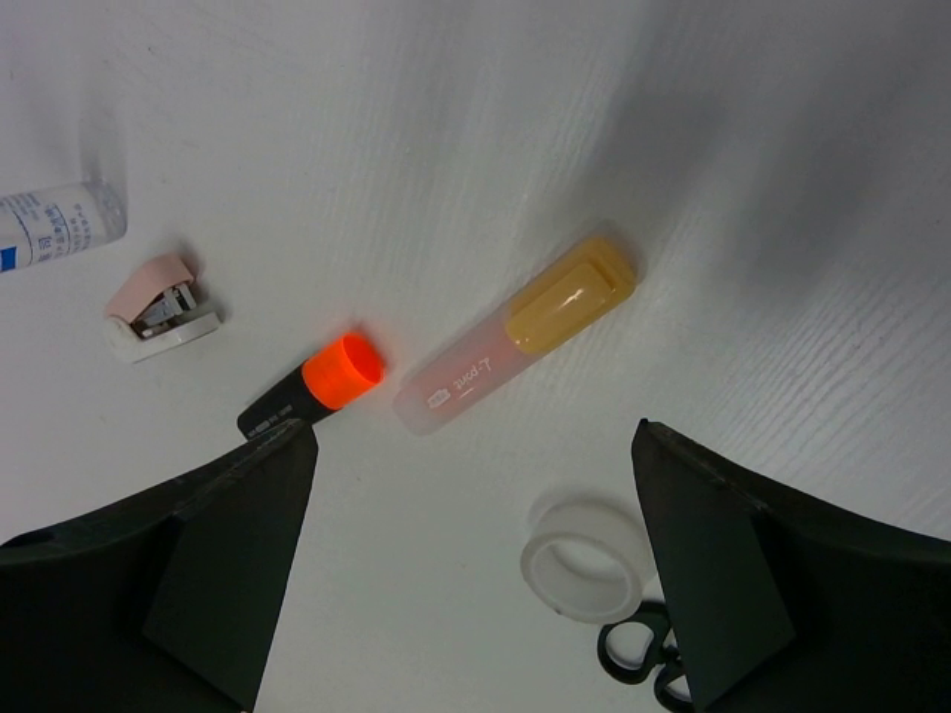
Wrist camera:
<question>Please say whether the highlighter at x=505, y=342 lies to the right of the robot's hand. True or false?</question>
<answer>True.</answer>
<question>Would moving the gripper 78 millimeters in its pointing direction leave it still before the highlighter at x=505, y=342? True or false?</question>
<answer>False.</answer>
